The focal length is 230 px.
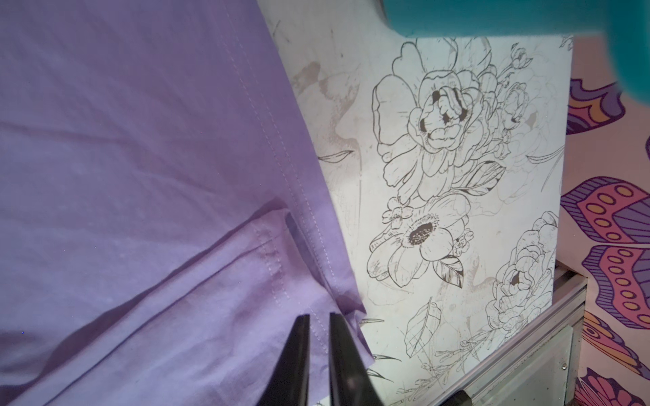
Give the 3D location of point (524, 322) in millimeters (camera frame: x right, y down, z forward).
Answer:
(248, 139, 275)

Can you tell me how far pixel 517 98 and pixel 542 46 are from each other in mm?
38

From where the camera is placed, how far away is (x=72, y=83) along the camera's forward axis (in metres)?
0.089

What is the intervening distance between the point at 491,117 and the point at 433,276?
127mm

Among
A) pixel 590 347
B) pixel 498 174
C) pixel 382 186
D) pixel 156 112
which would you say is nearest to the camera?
pixel 156 112

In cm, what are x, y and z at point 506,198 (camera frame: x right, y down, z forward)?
(16.6, -0.1, 20.3)

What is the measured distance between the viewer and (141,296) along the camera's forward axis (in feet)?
0.380

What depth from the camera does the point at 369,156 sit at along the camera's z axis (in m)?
0.145

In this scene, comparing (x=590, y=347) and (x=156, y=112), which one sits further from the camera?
(x=590, y=347)

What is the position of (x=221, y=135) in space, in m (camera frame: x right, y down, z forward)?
(-0.049, -0.029, 0.113)

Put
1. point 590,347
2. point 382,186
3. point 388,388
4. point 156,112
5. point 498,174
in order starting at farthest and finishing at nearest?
point 590,347 → point 388,388 → point 498,174 → point 382,186 → point 156,112

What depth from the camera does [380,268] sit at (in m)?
0.173

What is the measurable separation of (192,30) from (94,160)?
2.65 inches

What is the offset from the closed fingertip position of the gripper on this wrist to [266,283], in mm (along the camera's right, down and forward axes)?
(-33, -3, 43)

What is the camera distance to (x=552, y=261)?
10.25 inches

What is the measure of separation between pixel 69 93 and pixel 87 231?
0.054m

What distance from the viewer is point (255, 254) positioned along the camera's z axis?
132 mm

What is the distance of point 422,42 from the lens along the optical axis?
0.453 feet

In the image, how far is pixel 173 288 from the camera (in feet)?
0.393

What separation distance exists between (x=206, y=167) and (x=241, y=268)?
0.056 meters

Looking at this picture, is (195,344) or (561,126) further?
(561,126)

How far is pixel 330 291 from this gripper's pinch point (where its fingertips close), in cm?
6.6

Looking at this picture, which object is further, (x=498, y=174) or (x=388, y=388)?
(x=388, y=388)

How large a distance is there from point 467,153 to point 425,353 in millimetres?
179

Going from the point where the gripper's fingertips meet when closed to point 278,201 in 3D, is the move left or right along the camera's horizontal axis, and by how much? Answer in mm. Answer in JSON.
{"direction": "left", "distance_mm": 24}

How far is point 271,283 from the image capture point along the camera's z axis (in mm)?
139

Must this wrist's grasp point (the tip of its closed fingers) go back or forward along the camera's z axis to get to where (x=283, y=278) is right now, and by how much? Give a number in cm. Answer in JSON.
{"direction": "forward", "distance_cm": 4.6}
